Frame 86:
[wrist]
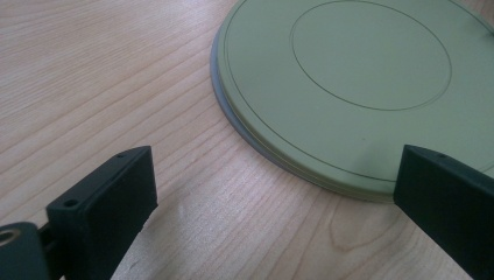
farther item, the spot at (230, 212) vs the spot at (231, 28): spot at (231, 28)
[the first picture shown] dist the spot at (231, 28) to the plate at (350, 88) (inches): 2.9
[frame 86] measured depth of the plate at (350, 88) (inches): 4.9
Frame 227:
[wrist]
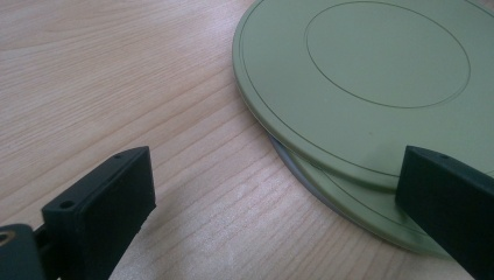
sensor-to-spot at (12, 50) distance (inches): 6.1
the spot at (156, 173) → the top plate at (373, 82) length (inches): 4.2
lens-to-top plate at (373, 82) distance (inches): 4.5
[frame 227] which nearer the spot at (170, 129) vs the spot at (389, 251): spot at (389, 251)
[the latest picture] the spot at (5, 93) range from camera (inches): 5.4
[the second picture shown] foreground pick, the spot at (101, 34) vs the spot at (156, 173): spot at (156, 173)
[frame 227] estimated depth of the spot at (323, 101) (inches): 4.2
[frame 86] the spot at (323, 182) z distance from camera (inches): 4.3
